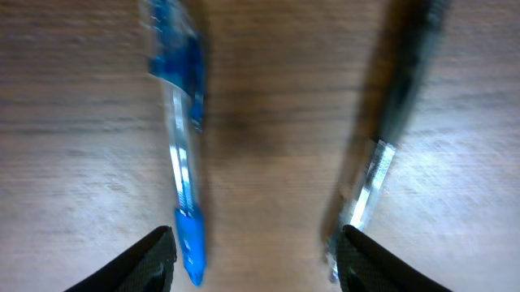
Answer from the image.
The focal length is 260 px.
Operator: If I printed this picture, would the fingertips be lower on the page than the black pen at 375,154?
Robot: yep
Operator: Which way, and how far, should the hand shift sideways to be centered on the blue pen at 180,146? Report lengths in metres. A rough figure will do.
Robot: 0.03 m to the left
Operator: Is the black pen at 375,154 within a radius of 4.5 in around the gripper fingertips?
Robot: yep
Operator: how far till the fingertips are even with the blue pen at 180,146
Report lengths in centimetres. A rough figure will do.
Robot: approx. 2 cm
